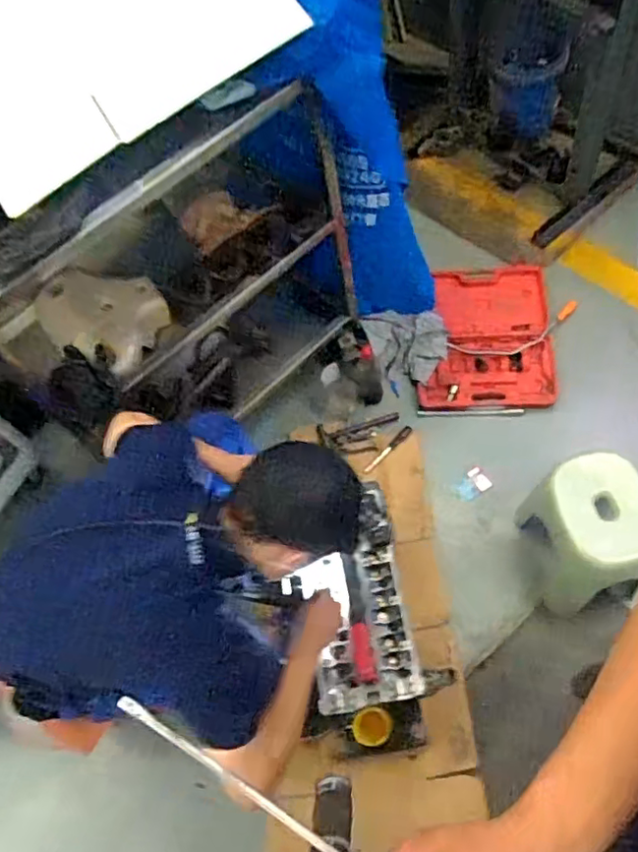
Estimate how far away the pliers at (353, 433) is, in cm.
175.4
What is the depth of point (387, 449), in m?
1.752
